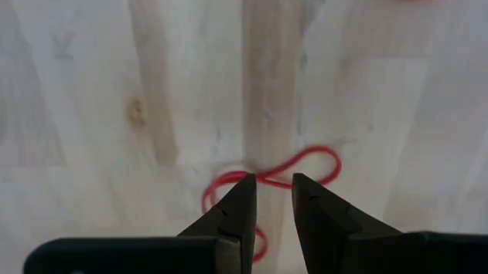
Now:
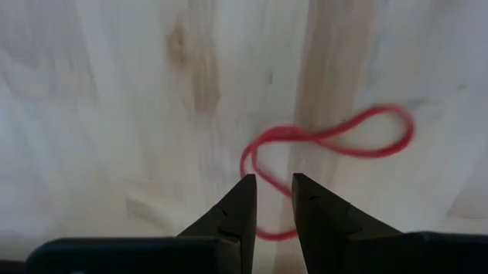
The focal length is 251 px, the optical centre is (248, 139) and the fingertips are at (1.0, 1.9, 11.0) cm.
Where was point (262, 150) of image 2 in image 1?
[219, 192]
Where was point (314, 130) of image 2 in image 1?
[261, 170]
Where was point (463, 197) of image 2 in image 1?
[391, 211]
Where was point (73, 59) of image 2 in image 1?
[39, 128]
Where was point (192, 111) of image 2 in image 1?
[153, 164]
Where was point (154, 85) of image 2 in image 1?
[117, 146]
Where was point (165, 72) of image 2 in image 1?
[126, 134]
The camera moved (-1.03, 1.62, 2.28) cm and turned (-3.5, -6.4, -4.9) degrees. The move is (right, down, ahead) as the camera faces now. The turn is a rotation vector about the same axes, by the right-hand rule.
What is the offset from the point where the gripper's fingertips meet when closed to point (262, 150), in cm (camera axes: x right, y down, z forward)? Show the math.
Match in image 1: (219, 192)
Lens distortion: small
Corrected for the turn = (219, 192) rotated by (3.5, 6.4, 4.9) degrees = (244, 174)
Shift in y = 174 − 150 = 24 px
Pixels from centre = 174 − 139 = 35 px
Depth = (focal length × move down − pixels from centre × move ahead) / shift = (251 × 1.62 − 35 × 2.28) / 24 = (406.62 − 79.8) / 24 = 326.82 / 24 = 13.6 cm
Right of the camera = (x − centre x) × depth / focal length = (262 − 248) × 13.6 / 251 = 0.8 cm
Down from the camera = (y − centre y) × depth / focal length = (150 − 139) × 13.6 / 251 = 0.6 cm
From the fingertips = (right, down, depth) − fingertips = (0.8, 0.6, 13.6) − (1.0, 1.9, 11.0) = (-0.2, -1.3, 2.6) cm
If I closed now, would that point be between the fingertips? no
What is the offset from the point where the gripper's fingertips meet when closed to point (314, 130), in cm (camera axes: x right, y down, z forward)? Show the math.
Match in image 1: (261, 170)
Lens distortion: small
Corrected for the turn = (261, 170) rotated by (3.5, 6.4, 4.9) degrees = (287, 157)
Shift in x = 287 − 314 = -27 px
Pixels from centre = 287 − 248 = 39 px
Depth = (focal length × move right − pixels from centre × move ahead) / shift = (251 × (-1.03) − 39 × 2.28) / (-27) = (-258.53 − 88.92) / (-27) = -347.45 / (-27) = 12.9 cm
Right of the camera = (x − centre x) × depth / focal length = (314 − 248) × 12.9 / 251 = 3.4 cm
Down from the camera = (y − centre y) × depth / focal length = (130 − 139) × 12.9 / 251 = -0.5 cm
From the fingertips = (right, down, depth) − fingertips = (3.4, -0.5, 12.9) − (1.0, 1.9, 11.0) = (2.4, -2.4, 1.9) cm
If I closed now, would that point be between the fingertips? no
